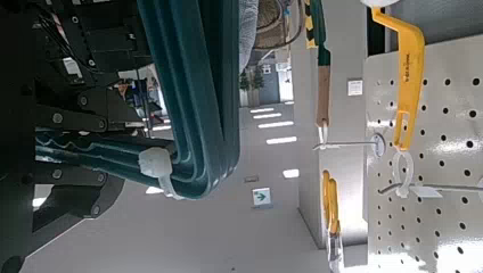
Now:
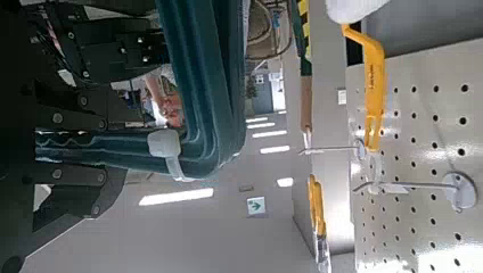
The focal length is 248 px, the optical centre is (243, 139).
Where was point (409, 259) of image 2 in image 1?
[430, 261]
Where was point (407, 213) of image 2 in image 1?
[431, 214]
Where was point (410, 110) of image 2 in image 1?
[441, 105]
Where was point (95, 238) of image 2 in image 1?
[102, 225]
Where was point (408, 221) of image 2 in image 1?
[432, 223]
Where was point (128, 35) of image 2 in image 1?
[136, 18]
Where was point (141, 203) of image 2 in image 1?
[148, 191]
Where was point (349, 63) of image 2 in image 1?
[369, 52]
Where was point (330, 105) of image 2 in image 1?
[343, 96]
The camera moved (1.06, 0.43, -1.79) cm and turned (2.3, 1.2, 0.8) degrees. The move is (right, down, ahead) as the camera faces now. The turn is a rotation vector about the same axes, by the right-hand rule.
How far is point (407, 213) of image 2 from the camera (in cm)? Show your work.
Same point in image 1: (431, 214)
Lens distortion: small
Without the rotation = (431, 214) rotated by (-2.3, -1.2, -0.8) degrees = (426, 221)
Shift in x = 426 - 407 = 19 px
Pixels from centre = 426 - 243 = 183 px
Depth = (focal length · move right - pixels from centre · move ahead) / shift = (248 · 1.06 - 183 · (-1.79)) / 19 = (262.88 - (-327.57)) / 19 = 590.45 / 19 = 31.1 cm
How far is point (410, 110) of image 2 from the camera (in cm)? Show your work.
Same point in image 1: (441, 105)
Lens distortion: small
Without the rotation = (441, 105) rotated by (-2.3, -1.2, -0.8) degrees = (431, 113)
Shift in x = 431 - 410 = 21 px
Pixels from centre = 431 - 243 = 188 px
Depth = (focal length · move right - pixels from centre · move ahead) / shift = (248 · 1.06 - 188 · (-1.79)) / 21 = (262.88 - (-336.52)) / 21 = 599.4 / 21 = 28.5 cm
